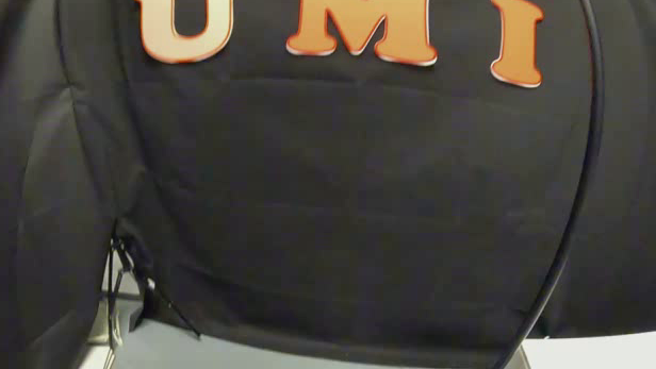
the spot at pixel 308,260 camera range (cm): 106.2
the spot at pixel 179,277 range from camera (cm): 114.5
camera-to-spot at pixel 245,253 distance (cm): 107.0
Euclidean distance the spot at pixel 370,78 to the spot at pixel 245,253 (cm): 72.2
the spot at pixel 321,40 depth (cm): 80.1
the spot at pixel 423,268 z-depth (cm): 104.9
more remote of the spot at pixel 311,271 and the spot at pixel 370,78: spot at pixel 311,271
